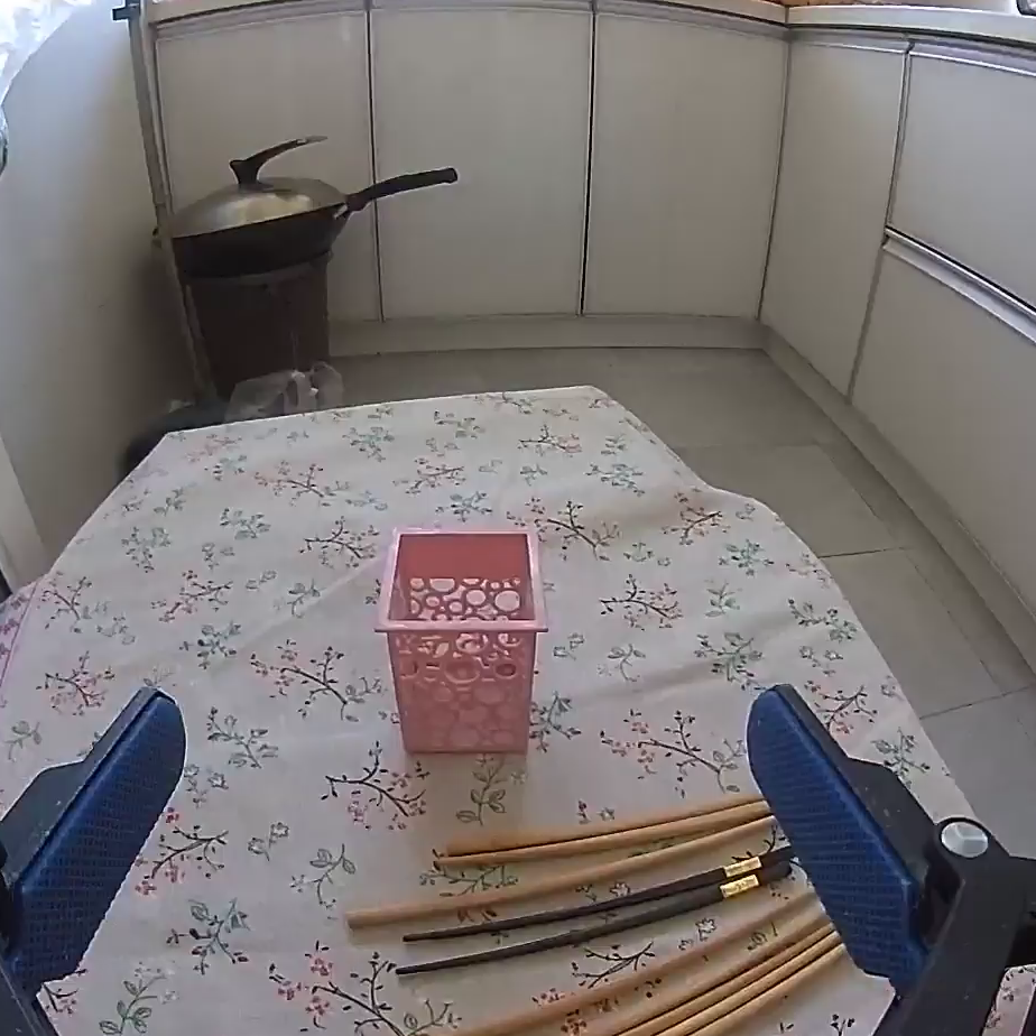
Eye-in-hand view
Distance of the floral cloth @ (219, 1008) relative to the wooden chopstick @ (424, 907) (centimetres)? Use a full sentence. The straight-line distance between the wooden chopstick @ (424, 907) and the floral cloth @ (219, 1008) is 11.1 cm.
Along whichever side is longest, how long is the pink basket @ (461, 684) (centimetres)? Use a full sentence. End to end, the pink basket @ (461, 684) spans about 11.9 cm.
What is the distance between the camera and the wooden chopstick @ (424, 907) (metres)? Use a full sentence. The wooden chopstick @ (424, 907) lies at roughly 0.286 m from the camera.
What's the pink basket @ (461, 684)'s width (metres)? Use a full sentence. In reality, the pink basket @ (461, 684) is 0.068 m wide.
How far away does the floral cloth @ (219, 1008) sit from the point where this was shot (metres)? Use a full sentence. Looking through the camera, the floral cloth @ (219, 1008) is about 0.236 m away.
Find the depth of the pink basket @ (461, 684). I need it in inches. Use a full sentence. The distance from the camera to the pink basket @ (461, 684) is 12.9 in.
